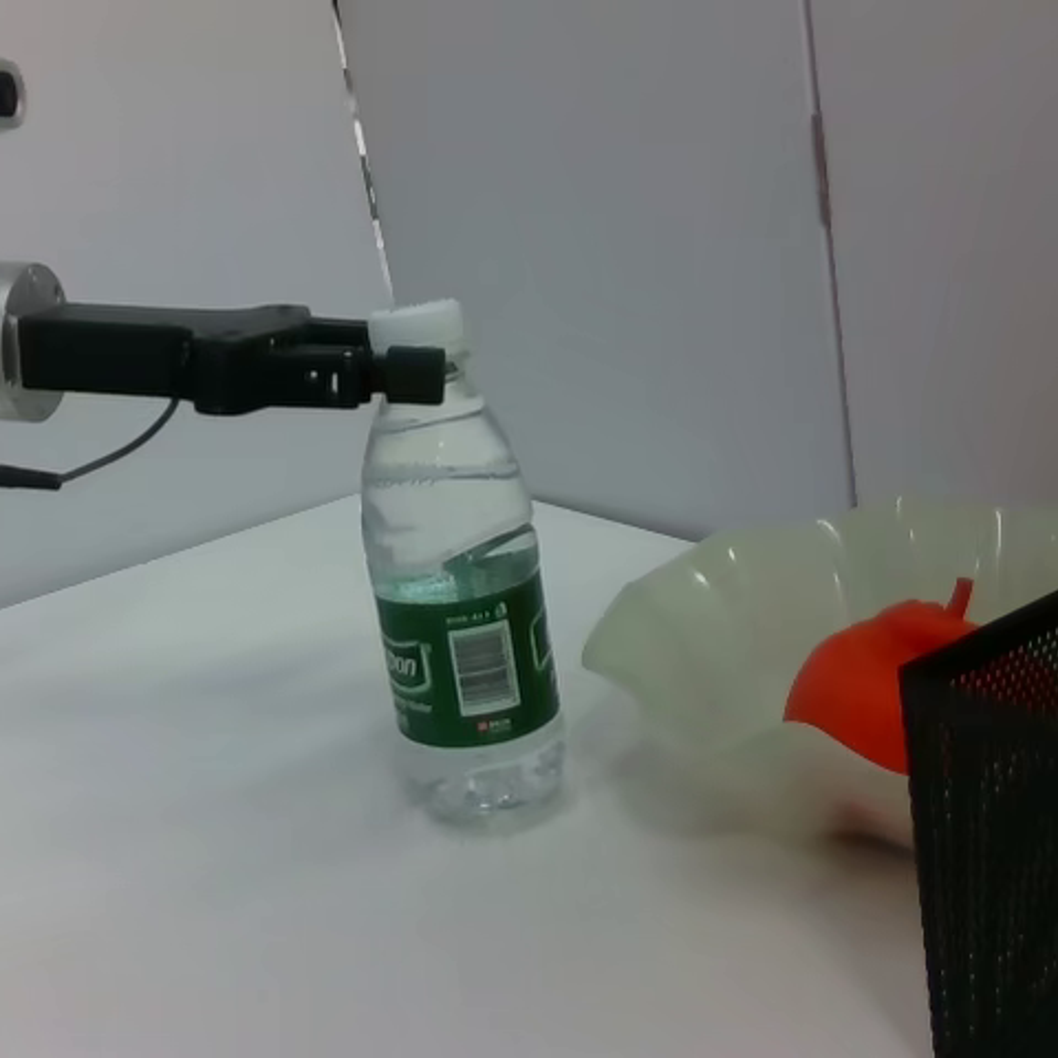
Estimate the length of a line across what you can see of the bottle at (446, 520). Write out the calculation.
Real span ≈ 18.1 cm
Opposite edges: (411, 308), (495, 812)
Span in pixels = √((495 - 411)² + (812 - 308)²) = 511 px
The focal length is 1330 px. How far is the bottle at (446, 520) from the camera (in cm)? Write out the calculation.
Depth = focal length · real span / span in pixels = 1330 · 18.1 / 511 = 47.1 cm
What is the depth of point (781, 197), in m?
0.603
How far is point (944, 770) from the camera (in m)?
0.287
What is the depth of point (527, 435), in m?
0.845
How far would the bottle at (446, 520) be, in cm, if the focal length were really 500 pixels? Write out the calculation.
Depth = focal length · real span / span in pixels = 500 · 18.1 / 511 = 17.7 cm
